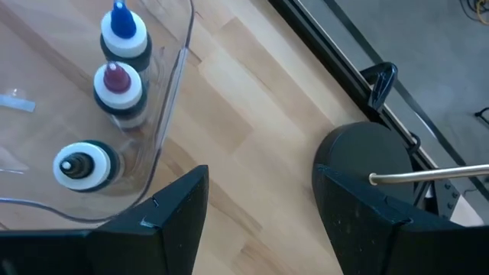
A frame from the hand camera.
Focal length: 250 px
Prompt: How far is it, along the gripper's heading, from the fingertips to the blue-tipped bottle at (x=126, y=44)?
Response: About 7.4 cm along the axis.

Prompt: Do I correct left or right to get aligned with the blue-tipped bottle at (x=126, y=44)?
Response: It's left for the blue-tipped bottle at (x=126, y=44).

